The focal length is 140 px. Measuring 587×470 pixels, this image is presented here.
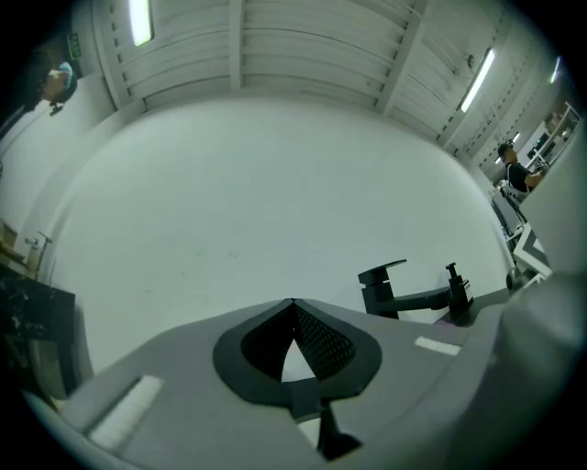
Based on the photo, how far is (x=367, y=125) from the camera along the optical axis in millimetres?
830

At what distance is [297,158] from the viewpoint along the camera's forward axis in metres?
0.453

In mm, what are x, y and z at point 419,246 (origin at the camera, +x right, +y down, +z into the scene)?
(401, 44, 352)

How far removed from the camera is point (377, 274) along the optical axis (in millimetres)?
219

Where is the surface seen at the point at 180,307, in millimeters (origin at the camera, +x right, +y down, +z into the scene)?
(-220, 144, 204)

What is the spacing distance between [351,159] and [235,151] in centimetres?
45.5

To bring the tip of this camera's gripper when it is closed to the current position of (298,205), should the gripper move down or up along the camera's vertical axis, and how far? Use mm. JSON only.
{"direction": "up", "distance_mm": 126}

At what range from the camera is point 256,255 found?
0.918ft

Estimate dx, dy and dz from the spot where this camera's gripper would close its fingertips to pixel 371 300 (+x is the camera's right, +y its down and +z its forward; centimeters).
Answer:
(13.1, 6.8, 10.4)

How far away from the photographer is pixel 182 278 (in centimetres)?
23.1

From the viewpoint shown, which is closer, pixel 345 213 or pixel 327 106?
pixel 345 213

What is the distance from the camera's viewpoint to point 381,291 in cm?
21.0

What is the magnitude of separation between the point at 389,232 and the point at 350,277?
0.645 ft

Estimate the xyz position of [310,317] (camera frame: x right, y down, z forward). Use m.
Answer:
(0.011, 0.056, 0.083)

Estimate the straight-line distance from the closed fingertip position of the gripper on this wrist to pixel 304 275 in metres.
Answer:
0.168

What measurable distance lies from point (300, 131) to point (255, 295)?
0.683 meters

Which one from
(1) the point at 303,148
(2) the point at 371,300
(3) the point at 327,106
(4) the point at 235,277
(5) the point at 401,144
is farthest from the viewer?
(3) the point at 327,106

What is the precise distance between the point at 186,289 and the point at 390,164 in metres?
0.884

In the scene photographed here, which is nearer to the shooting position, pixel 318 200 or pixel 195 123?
pixel 318 200

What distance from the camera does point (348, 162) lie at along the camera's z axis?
0.492 meters

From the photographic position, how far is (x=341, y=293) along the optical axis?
266mm

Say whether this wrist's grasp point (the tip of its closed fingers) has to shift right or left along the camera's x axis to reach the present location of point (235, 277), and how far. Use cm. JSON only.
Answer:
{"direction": "left", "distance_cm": 12.3}

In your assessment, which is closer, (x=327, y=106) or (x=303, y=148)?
(x=303, y=148)

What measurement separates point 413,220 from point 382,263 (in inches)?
9.84

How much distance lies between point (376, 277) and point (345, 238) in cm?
13.0

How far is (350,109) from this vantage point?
1021mm

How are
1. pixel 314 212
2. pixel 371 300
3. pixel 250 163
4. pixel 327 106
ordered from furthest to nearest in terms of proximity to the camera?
pixel 327 106
pixel 250 163
pixel 314 212
pixel 371 300
